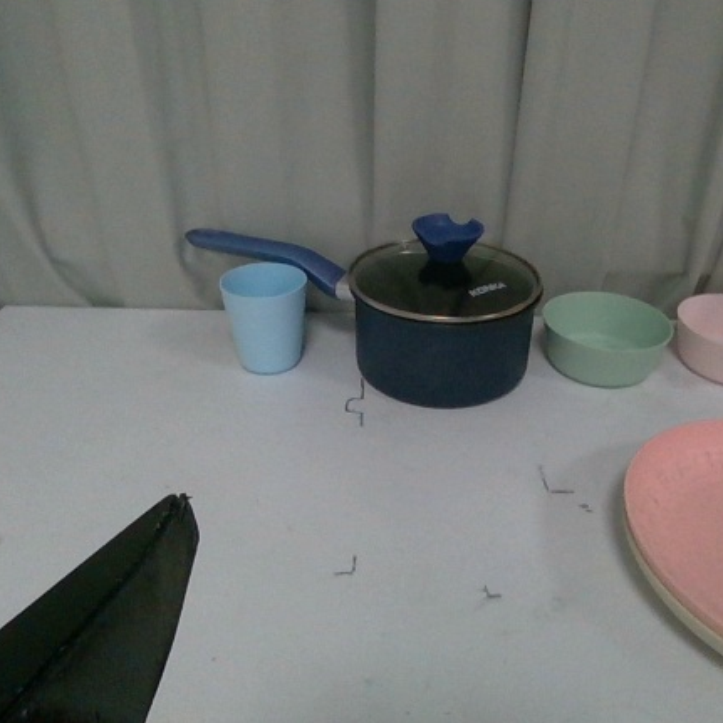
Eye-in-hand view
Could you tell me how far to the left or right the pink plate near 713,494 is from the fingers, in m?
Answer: That's 0.216 m to the right.
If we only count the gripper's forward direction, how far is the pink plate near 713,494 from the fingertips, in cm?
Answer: Looks like 28.0 cm.
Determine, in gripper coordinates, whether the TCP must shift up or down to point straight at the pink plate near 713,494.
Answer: Move down.
